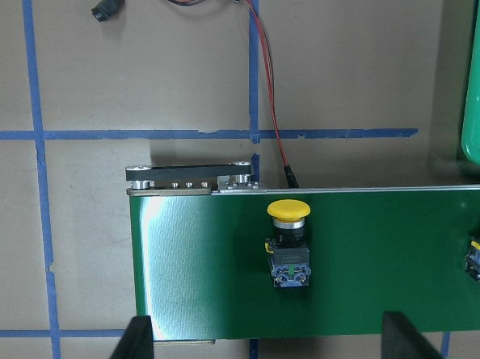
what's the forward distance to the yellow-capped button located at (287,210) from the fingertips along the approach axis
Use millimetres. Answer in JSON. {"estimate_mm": 185}
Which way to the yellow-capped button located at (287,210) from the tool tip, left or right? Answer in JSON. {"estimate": "right"}
